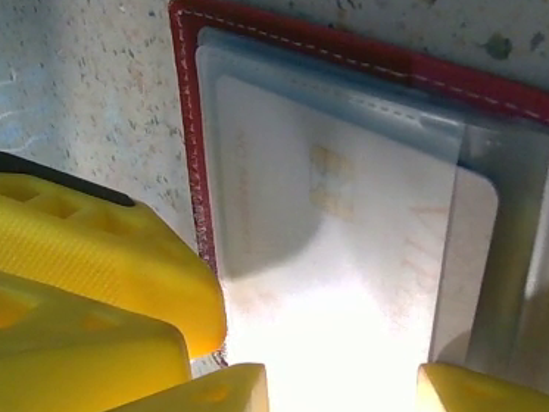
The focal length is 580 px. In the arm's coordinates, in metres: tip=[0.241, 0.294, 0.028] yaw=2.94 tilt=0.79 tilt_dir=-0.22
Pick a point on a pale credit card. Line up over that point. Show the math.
Pale credit card: at (362, 231)
Spot straight below the gripper: (380, 364)
Offset right in the image ≈ -0.003 m
Offset up in the image ≈ 0.025 m
Image right, in the arm's axes = (cos(yaw), sin(yaw)) = (cos(2.94), sin(2.94)) = (-0.980, 0.200)
Image up, in the arm's axes = (-sin(yaw), cos(yaw)) = (-0.200, -0.980)
Move = offset right × image right + offset up × image up = -0.003 × (-0.980, 0.200) + 0.025 × (-0.200, -0.980) = (-0.002, -0.025) m
Target = tip + move = (0.241, 0.294) + (-0.002, -0.025) = (0.239, 0.269) m
Distance to move = √((-0.002)² + (-0.025)²) = 0.025 m
Lined up before the move (within 0.02 m)? 0.025 ≥ 0.02, so no
